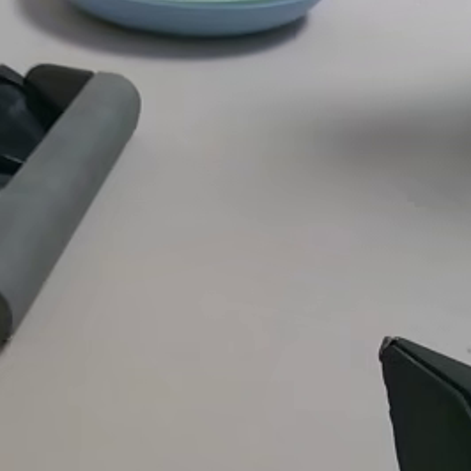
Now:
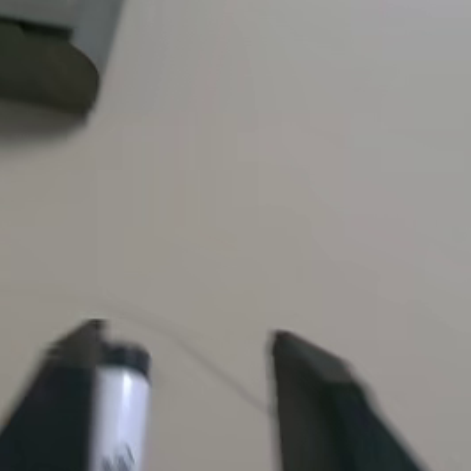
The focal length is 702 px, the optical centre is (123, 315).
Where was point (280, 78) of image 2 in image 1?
[203, 320]
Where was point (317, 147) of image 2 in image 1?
[230, 383]
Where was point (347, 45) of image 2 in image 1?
[275, 295]
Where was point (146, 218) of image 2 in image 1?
[41, 439]
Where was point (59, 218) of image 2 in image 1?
out of view
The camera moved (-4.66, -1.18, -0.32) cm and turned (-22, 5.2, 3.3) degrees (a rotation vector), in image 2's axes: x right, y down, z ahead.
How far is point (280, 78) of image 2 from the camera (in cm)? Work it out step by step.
Match in image 1: (203, 320)
Lens distortion: small
Corrected for the turn = (203, 320) rotated by (22, -5.2, -3.3) degrees = (134, 35)
Shift in x = 134 - 280 = -146 px
Pixels from centre = 134 - 123 = 11 px
Depth = (focal length * move right - pixels from centre * move ahead) / shift = (702 * (-4.66) - 11 * (-0.32)) / (-146) = (-3271.32 - (-3.52)) / (-146) = -3267.8 / (-146) = 22.4 cm
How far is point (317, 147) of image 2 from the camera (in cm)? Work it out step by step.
Match in image 1: (230, 383)
Lens distortion: small
Corrected for the turn = (230, 383) rotated by (22, -5.2, -3.3) degrees = (163, 103)
Shift in x = 163 - 317 = -154 px
Pixels from centre = 163 - 123 = 40 px
Depth = (focal length * move right - pixels from centre * move ahead) / shift = (702 * (-4.66) - 40 * (-0.32)) / (-154) = (-3271.32 - (-12.8)) / (-154) = -3258.52 / (-154) = 21.2 cm
